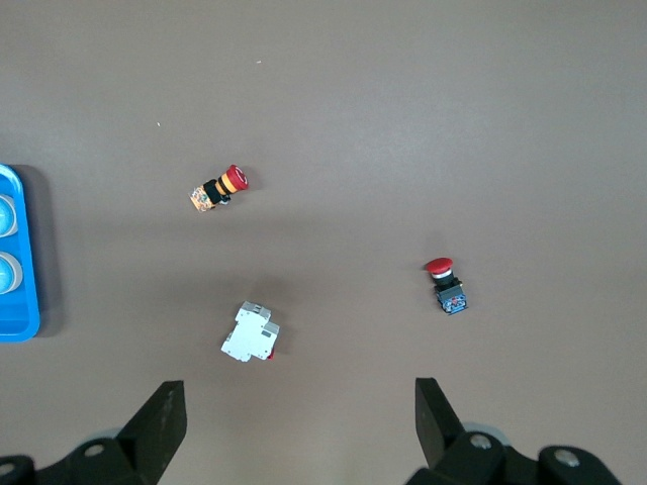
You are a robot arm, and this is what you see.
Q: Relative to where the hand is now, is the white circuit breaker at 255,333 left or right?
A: Left
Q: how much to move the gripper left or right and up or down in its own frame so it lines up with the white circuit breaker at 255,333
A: Left 8.8 centimetres, down 11.6 centimetres
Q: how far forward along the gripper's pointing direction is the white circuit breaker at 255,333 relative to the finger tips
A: 39.2 centimetres
